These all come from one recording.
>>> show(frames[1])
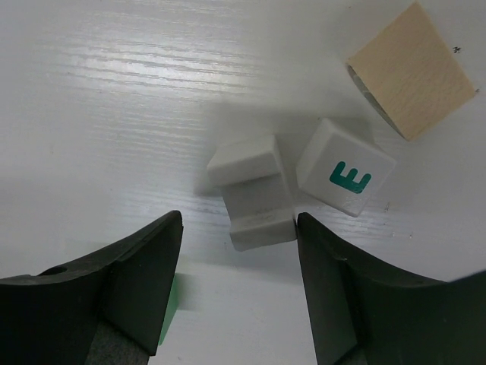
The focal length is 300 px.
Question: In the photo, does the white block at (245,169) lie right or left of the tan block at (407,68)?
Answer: left

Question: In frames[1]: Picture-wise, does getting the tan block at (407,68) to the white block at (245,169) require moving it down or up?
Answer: down

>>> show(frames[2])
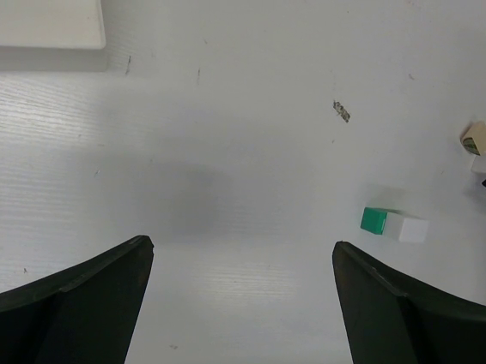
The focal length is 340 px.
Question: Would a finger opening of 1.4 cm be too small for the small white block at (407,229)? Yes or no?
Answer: yes

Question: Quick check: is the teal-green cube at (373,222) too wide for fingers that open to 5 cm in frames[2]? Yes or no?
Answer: no

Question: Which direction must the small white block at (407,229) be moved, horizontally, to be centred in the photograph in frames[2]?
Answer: left

